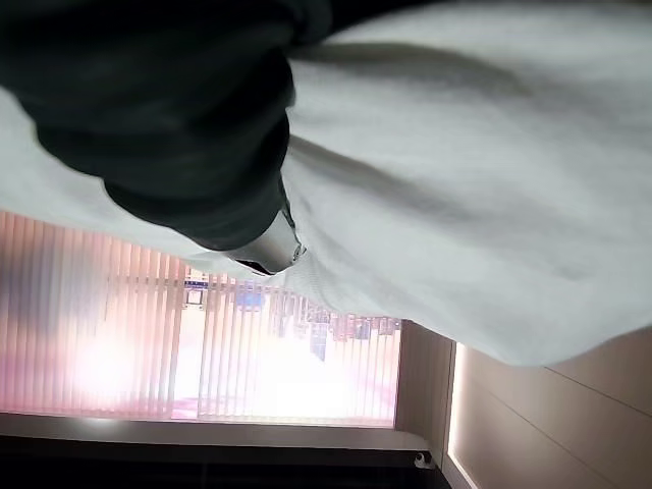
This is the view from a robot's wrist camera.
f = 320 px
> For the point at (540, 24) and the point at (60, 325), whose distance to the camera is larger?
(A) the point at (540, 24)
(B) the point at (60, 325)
(B)
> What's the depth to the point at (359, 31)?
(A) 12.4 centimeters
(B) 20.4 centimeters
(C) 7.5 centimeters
(C)
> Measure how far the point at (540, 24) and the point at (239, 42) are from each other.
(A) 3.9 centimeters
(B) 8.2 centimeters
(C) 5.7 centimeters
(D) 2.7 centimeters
(B)
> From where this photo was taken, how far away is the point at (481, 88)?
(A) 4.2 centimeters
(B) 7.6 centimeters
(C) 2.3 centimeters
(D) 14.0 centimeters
(B)
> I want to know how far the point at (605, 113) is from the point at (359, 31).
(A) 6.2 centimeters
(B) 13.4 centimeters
(A)
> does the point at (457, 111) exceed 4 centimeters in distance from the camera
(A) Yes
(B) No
(A)
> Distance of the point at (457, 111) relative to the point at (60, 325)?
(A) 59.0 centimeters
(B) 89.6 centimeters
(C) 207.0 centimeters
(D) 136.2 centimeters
(C)
